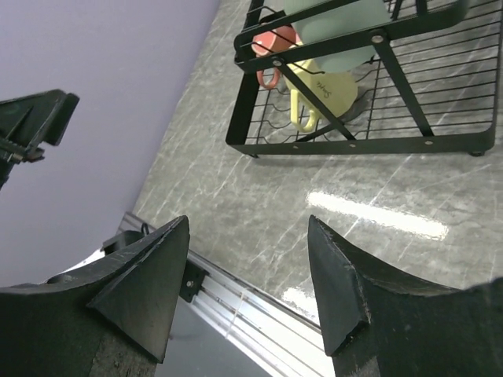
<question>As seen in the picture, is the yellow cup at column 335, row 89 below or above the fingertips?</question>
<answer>In the picture, the yellow cup at column 335, row 89 is above the fingertips.</answer>
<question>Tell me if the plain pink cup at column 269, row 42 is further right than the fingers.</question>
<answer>yes</answer>
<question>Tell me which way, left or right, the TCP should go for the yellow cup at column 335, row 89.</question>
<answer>My answer: right.</answer>
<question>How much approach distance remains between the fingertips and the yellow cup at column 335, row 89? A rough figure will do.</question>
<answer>32 centimetres or so.</answer>
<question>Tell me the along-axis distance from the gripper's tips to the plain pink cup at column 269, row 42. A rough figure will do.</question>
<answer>Roughly 43 centimetres.</answer>
